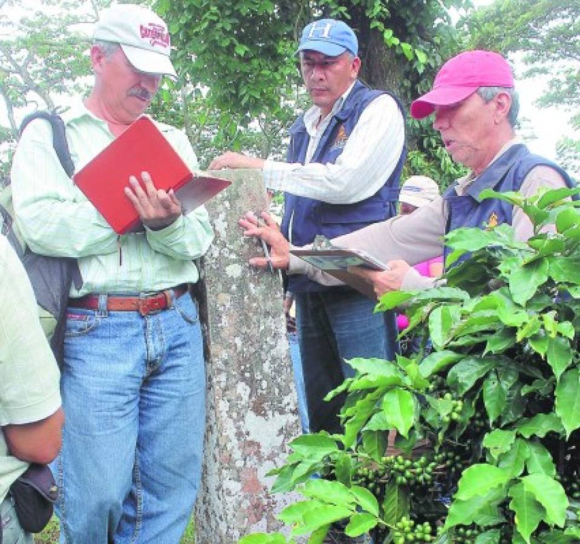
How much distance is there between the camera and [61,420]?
178 centimetres

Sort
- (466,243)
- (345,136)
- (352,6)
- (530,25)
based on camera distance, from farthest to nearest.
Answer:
(530,25) → (352,6) → (345,136) → (466,243)

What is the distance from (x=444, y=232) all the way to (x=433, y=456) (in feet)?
4.53

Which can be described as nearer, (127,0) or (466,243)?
(466,243)

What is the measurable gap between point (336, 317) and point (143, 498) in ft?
3.56

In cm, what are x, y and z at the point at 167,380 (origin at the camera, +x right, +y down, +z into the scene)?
(-41, 36, 255)

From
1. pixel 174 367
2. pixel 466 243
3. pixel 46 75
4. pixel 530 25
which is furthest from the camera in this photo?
pixel 46 75

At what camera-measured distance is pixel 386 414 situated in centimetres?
131

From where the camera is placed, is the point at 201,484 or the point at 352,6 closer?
the point at 201,484

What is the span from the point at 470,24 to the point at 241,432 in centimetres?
500

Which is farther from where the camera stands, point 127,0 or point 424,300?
point 127,0

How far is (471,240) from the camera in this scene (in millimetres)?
1488

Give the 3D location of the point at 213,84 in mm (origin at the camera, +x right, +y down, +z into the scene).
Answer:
(-665, -1640, 6621)

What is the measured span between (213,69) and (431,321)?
540cm

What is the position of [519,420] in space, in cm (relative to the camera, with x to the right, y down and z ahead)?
(41, 27, 136)

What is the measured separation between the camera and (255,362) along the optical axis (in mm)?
2877

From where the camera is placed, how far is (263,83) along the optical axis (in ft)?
21.5

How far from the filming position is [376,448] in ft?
4.74

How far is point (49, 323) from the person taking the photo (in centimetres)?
229

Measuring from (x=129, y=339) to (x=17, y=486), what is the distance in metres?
0.75

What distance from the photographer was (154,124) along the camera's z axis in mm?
2252

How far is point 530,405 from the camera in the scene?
1405 mm

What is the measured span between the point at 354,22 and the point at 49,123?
420cm
